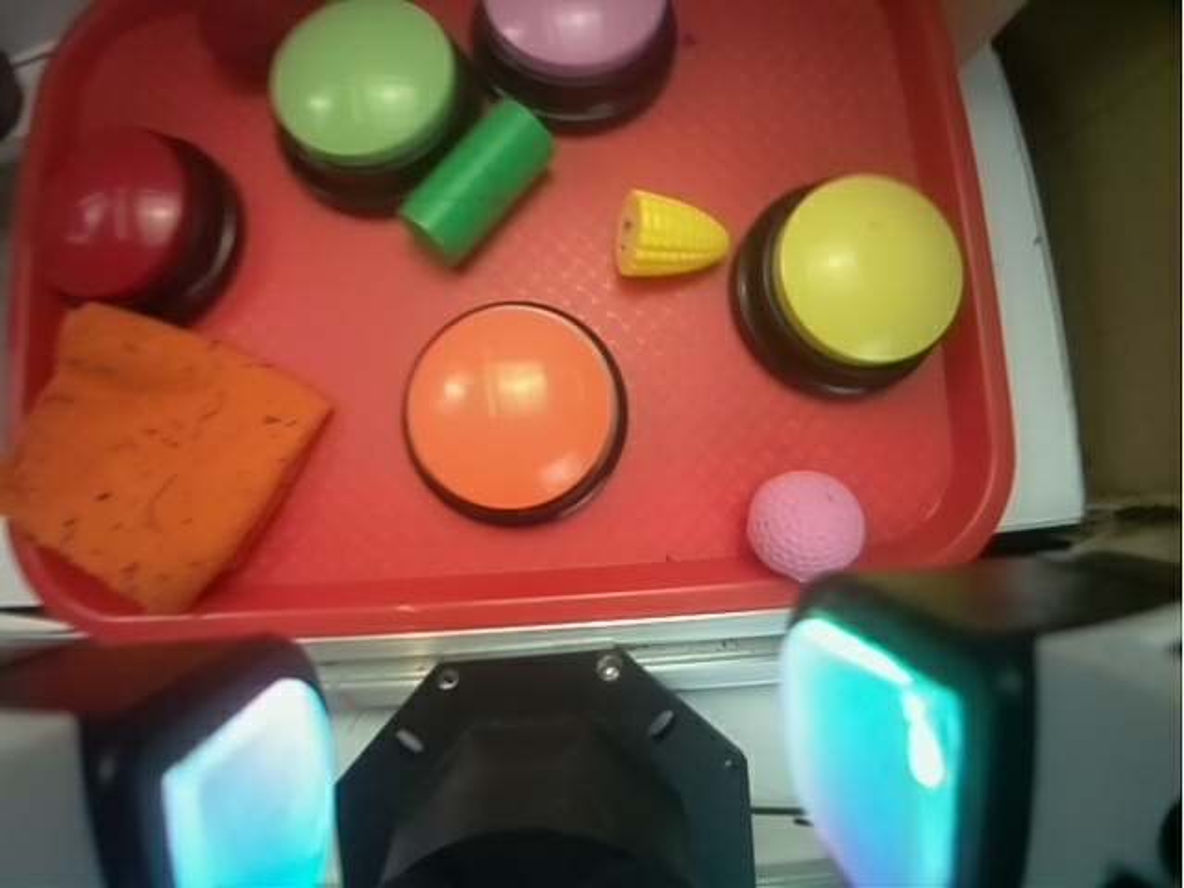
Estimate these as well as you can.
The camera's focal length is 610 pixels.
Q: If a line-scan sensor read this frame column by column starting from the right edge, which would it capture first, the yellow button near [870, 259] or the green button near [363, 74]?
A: the yellow button
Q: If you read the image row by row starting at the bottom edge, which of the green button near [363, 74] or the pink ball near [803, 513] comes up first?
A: the pink ball
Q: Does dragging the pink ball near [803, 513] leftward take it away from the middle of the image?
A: no
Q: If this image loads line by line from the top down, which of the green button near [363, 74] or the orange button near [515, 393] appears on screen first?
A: the green button
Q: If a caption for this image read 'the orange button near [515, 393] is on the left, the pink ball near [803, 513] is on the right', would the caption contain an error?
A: no
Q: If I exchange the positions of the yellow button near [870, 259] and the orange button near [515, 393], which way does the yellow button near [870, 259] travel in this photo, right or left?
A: left
